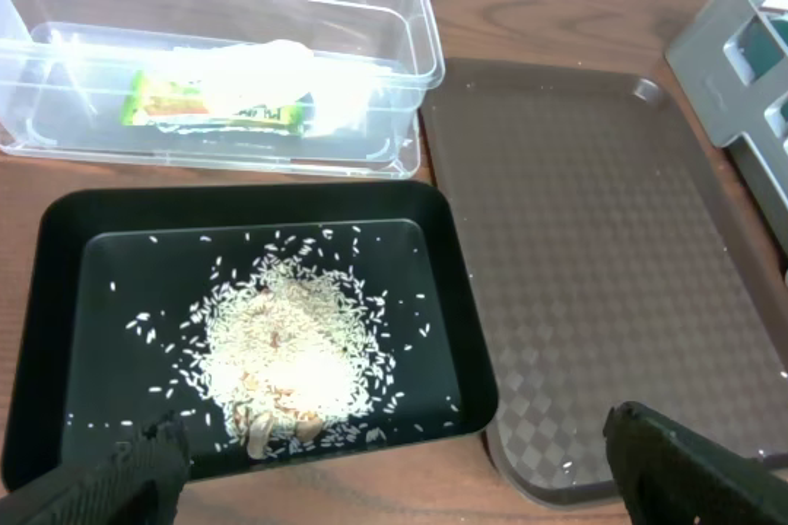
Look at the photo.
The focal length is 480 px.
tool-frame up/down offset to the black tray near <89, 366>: 11 centimetres down.
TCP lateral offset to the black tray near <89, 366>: 19 centimetres to the left.
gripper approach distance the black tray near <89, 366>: 16 centimetres.
